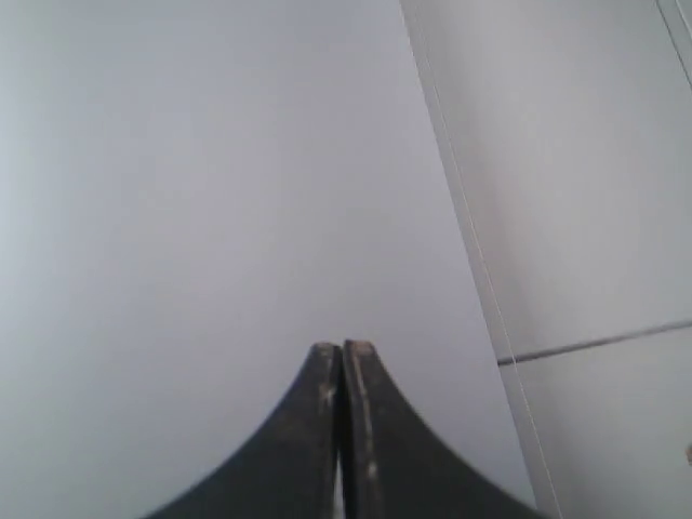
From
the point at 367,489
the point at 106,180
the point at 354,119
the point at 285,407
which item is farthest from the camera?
the point at 354,119

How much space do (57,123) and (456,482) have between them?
23.18 inches

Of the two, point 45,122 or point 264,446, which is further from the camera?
point 45,122

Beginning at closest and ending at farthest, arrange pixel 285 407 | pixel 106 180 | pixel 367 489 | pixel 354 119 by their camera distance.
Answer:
1. pixel 367 489
2. pixel 285 407
3. pixel 106 180
4. pixel 354 119

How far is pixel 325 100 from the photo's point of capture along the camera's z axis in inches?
26.01

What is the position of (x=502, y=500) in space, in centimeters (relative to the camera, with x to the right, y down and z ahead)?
(1.8, 3.0, 6.1)

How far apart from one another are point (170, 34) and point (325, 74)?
18.8 centimetres

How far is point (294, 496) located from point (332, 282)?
515 millimetres

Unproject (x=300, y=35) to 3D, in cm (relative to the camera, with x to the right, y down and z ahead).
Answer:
(-5.7, -25.7, 68.3)

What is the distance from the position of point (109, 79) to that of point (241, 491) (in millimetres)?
606

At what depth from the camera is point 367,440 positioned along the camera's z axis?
77 mm

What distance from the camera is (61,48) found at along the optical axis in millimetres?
578

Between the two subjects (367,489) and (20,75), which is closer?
(367,489)

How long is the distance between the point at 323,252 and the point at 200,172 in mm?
158

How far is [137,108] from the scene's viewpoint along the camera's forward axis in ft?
1.901

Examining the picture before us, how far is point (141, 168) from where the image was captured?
557mm

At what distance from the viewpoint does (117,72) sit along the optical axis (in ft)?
1.927

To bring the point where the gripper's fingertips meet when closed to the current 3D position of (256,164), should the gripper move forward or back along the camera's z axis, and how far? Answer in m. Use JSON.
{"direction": "forward", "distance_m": 0.479}

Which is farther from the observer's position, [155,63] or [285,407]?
[155,63]

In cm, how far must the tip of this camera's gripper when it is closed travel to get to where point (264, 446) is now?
4.6

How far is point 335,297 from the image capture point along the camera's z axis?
0.572 m

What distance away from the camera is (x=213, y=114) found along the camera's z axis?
1.985 feet

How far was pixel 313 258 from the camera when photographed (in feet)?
1.902

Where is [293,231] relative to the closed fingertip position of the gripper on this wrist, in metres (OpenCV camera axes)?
(-0.056, -0.037, 0.463)

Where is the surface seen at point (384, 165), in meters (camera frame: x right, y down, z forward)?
(0.049, -0.086, 0.654)

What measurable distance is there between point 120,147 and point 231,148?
0.374 ft
